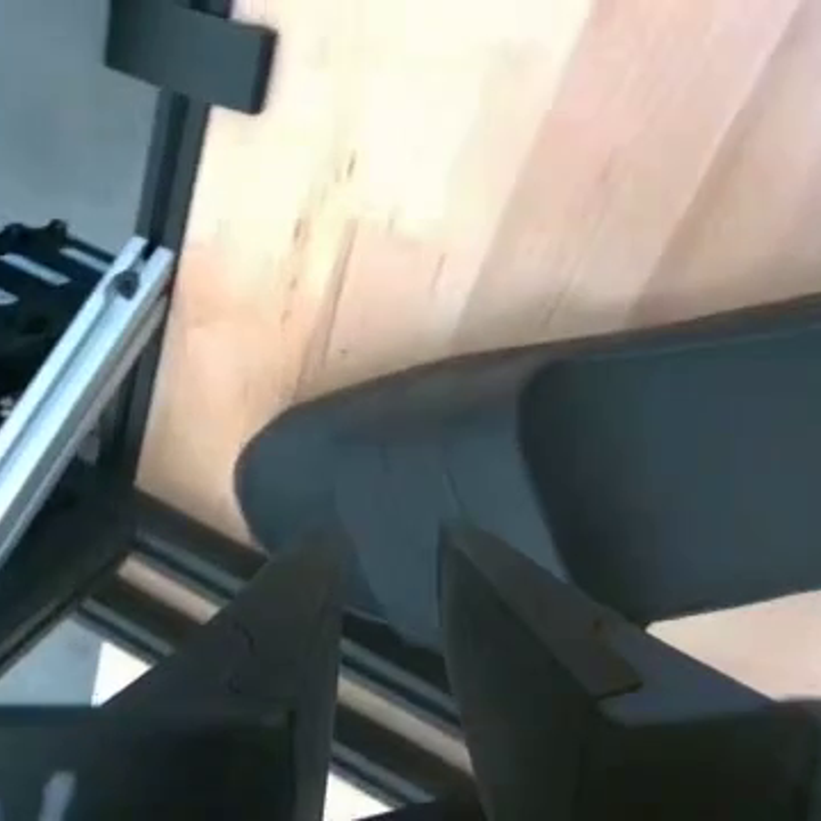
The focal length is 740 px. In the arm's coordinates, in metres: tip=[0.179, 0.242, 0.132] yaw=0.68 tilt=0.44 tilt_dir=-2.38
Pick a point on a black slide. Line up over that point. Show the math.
Black slide: pixel (698, 457)
Going straight down, the gripper lands at: (538, 343)
Error right in the picture ≈ 0.046 m
Error up in the picture ≈ -0.027 m
Picture right, in the arm's axes = (cos(yaw), sin(yaw)) = (cos(0.68), sin(0.68)) = (0.778, 0.629)
Picture up, in the arm's axes = (-sin(yaw), cos(yaw)) = (-0.629, 0.778)
Move = error right × picture right + error up × picture up = 0.046 × (0.778, 0.629) + (-0.027) × (-0.629, 0.778) = (0.053, 0.008) m
Goal = tip + move = (0.179, 0.242) + (0.053, 0.008) = (0.232, 0.250) m
Length of the move = √(0.053² + 0.008²) = 0.054 m
Lined up before the move (within 0.02 m)? 0.054 ≥ 0.02, so no
